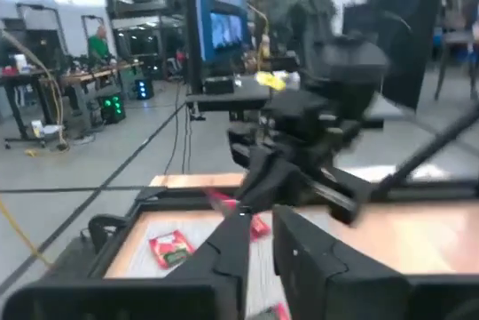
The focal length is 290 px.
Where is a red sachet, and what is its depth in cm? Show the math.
Location: (170, 247)
Edge pixels: (154, 256), (186, 240)
Span in the image = √((186 - 154)² + (256 - 240)²) = 36 px
Real span ≈ 6.2 cm
Distance from the camera = focal length × real span / span in the image = 290 × 6.2 / 36 = 49.9 cm
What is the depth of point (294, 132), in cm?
30.7
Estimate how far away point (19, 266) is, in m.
1.719
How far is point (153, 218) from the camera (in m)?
0.595
